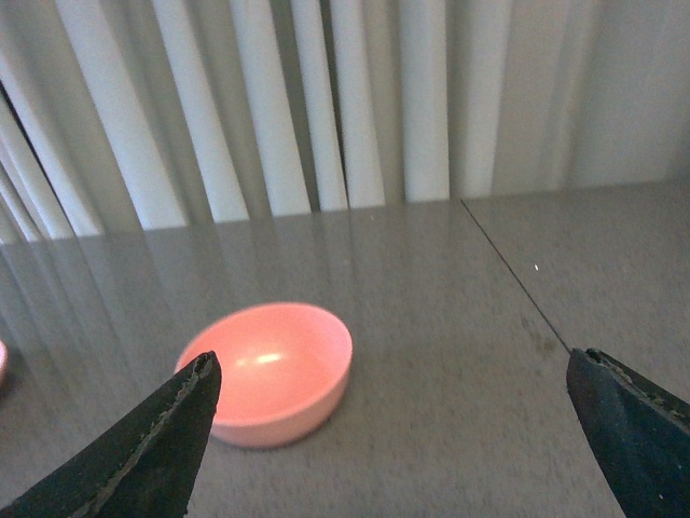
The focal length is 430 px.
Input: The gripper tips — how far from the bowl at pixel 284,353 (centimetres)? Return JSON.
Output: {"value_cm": 30.7}
